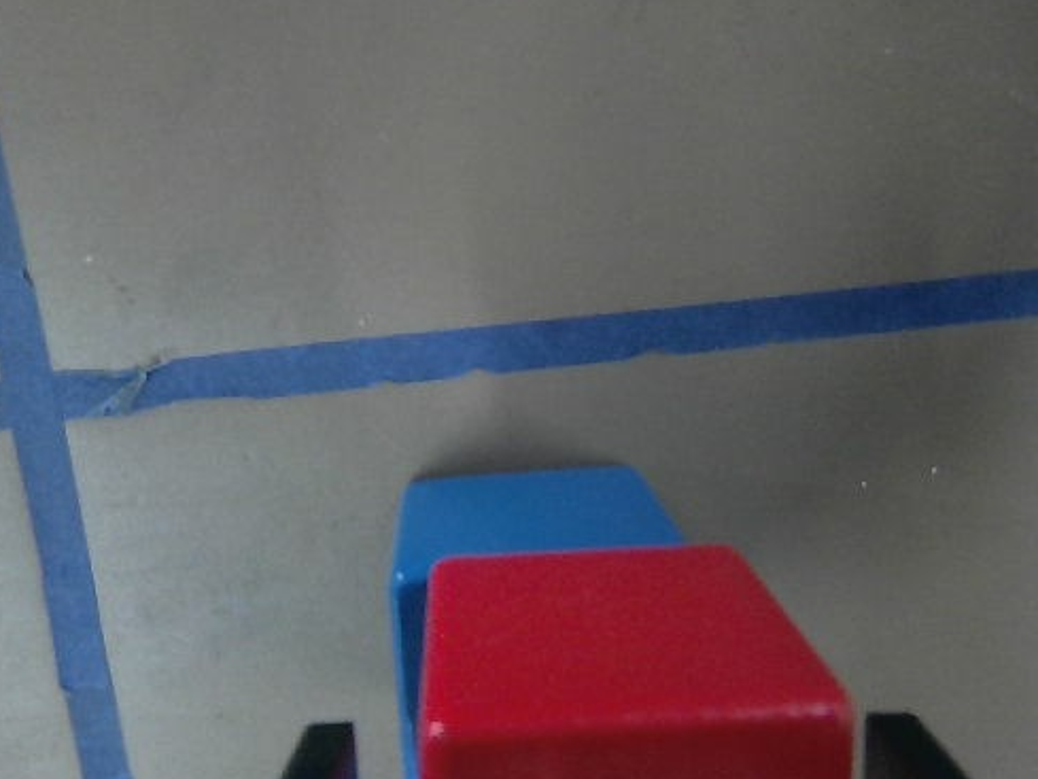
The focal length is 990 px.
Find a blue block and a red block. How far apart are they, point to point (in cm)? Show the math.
Blue block: at (578, 508), depth ≈ 17.9 cm
Red block: at (639, 735), depth ≈ 10.8 cm
Gap across the image ≈ 1.7 cm
Depth gap = 17.9 - 10.8 = 7.1 cm
Distance = sqrt(gap across the image^2 + depth gap^2) = sqrt(1.7^2 + 7.1^2) = 7.3 cm
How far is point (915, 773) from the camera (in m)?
0.139
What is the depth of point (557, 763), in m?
0.108
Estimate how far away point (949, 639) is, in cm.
21.7
